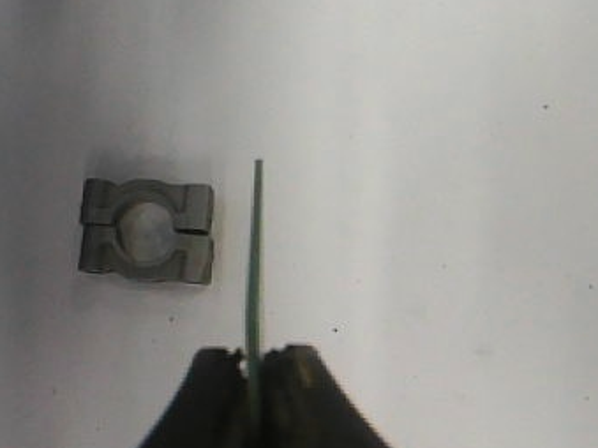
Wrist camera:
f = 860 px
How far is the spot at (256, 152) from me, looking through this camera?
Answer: Approx. 0.352 metres
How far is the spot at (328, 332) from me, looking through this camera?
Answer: Approx. 0.336 metres
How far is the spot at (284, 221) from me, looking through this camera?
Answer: Approx. 0.345 metres
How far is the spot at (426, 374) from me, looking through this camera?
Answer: Approx. 0.331 metres
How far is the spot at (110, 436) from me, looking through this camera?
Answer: Approx. 0.332 metres
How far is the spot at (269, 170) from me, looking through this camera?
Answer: Approx. 0.350 metres
